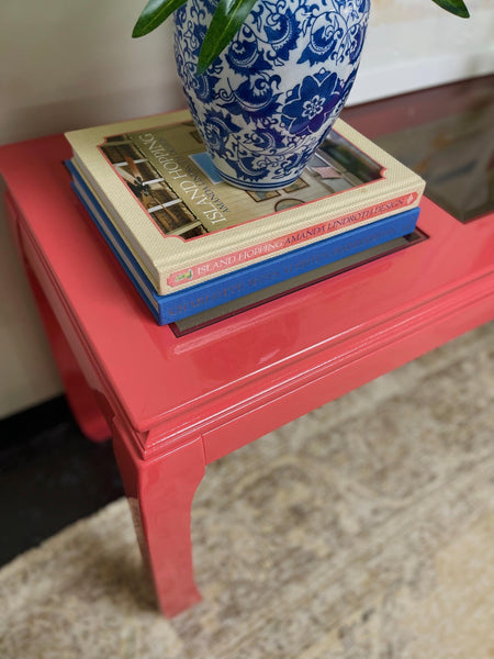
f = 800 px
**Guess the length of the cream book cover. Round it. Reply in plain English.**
Around 34 cm long.

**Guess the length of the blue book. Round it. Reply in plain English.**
Around 30 cm long.

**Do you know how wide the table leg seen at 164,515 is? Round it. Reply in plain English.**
It's about 6 cm across.

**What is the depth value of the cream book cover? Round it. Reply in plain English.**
Approximately 82 cm.

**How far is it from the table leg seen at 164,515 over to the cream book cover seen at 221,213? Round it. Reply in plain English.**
Roughly 32 cm in a straight line.

